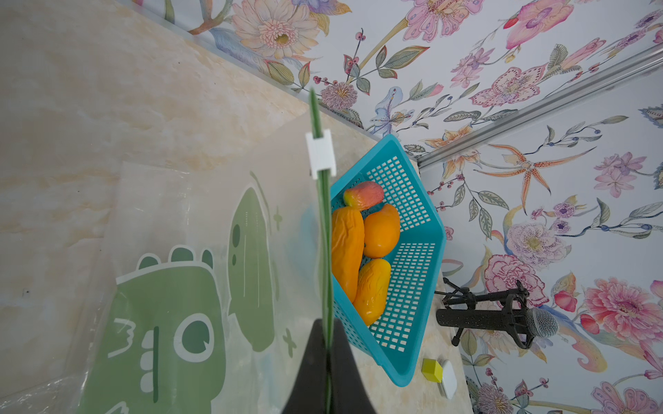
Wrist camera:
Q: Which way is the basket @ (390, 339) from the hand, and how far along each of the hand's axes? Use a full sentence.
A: From the current fingertip position, the basket @ (390, 339) is reached by moving 10.0 cm right, 26.7 cm down and 17.7 cm forward.
